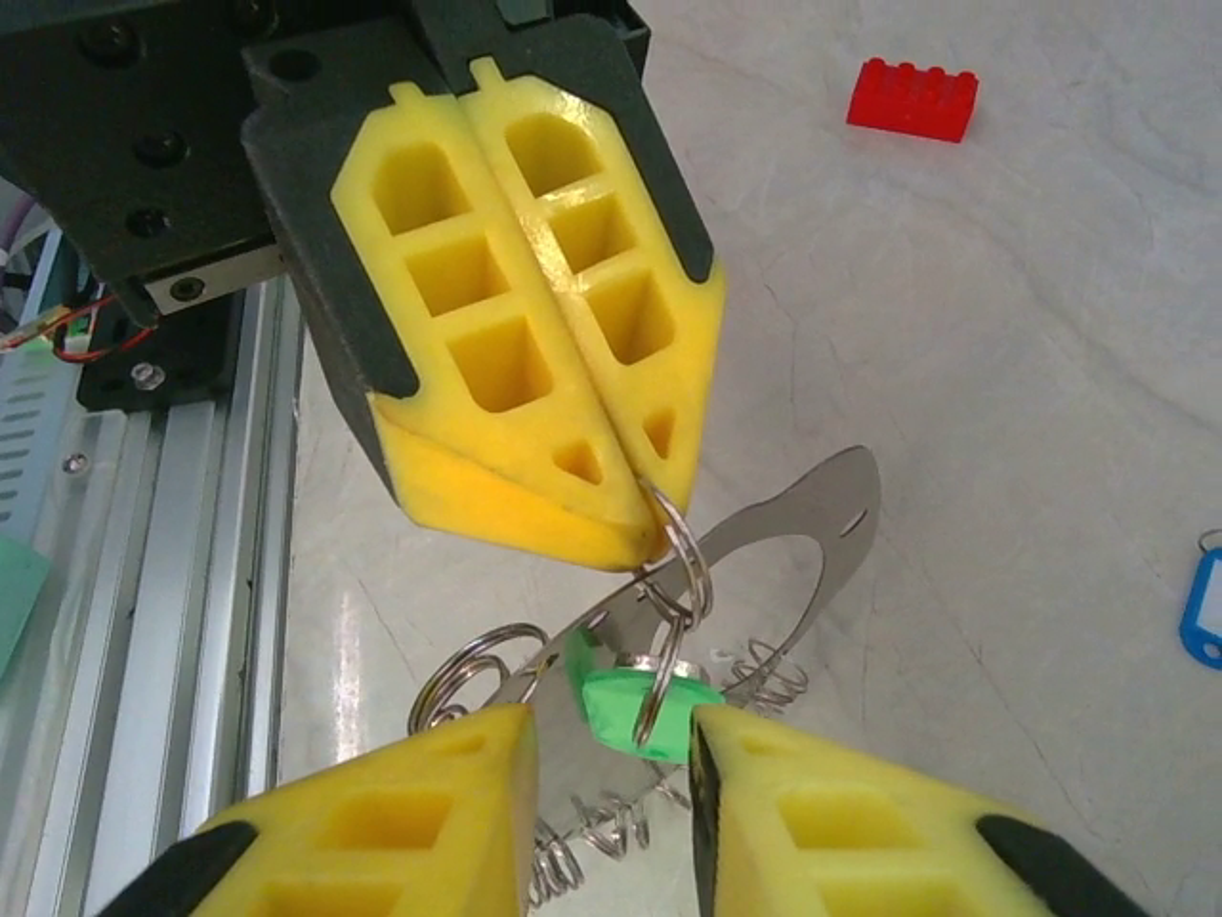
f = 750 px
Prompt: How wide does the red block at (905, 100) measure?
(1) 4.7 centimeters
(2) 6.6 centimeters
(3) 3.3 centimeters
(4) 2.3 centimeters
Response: (3) 3.3 centimeters

